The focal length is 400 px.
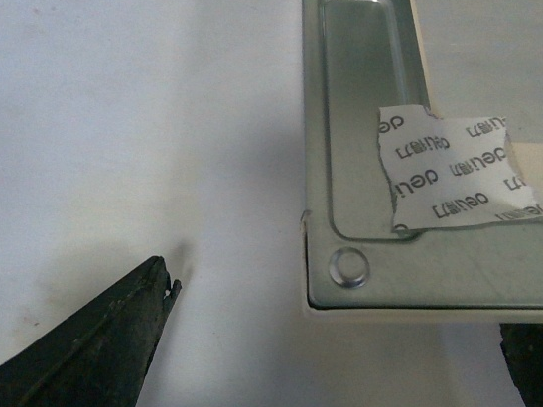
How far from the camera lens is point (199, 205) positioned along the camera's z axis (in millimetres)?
127

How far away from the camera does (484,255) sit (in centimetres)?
6.9

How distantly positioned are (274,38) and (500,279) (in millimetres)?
131

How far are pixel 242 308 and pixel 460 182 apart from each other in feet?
0.219

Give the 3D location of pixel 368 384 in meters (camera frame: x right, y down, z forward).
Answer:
(0.026, 0.048, 0.104)

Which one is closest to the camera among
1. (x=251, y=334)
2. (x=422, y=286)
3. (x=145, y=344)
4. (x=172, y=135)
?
(x=422, y=286)

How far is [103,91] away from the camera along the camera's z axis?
148 millimetres

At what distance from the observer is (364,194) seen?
3.08 inches

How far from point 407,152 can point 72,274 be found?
98 millimetres

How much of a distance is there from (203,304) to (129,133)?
6.6cm

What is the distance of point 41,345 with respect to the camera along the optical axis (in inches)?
2.72

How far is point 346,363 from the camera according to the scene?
10.6 cm

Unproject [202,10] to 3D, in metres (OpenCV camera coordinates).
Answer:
(-0.030, -0.082, 0.169)

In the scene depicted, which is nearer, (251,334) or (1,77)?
(251,334)

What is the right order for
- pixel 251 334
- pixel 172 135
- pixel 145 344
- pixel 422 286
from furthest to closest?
pixel 172 135 → pixel 251 334 → pixel 145 344 → pixel 422 286

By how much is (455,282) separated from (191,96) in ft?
0.374

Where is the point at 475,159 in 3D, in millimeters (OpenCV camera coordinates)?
(44, -10, 83)

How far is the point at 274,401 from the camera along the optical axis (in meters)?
0.102

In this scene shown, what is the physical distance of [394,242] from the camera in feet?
0.235

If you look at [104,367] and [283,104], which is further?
[283,104]

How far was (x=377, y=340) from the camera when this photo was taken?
0.108m

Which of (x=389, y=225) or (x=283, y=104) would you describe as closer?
(x=389, y=225)
